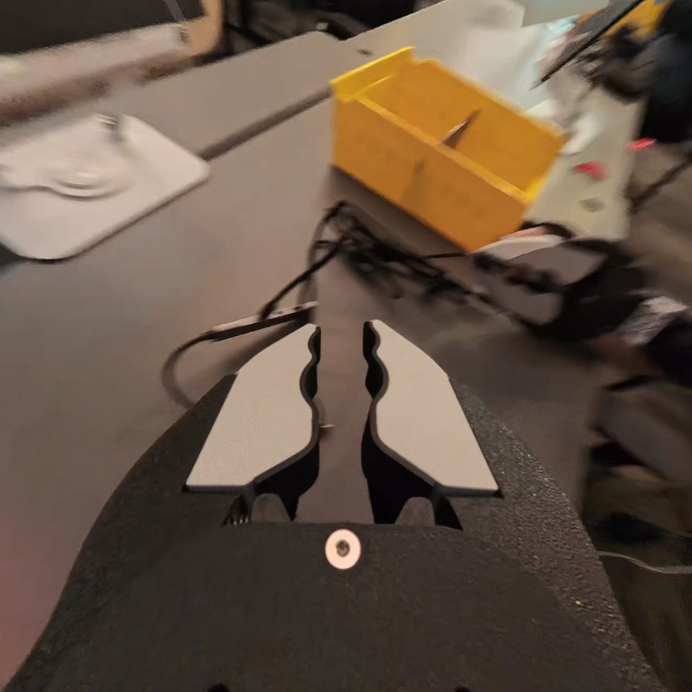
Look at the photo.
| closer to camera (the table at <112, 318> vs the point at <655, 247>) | the table at <112, 318> |
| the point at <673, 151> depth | 105 inches |
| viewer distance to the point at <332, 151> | 17 inches |
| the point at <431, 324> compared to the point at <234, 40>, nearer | the point at <431, 324> |
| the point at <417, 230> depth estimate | 17 inches |
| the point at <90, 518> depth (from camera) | 8 inches |
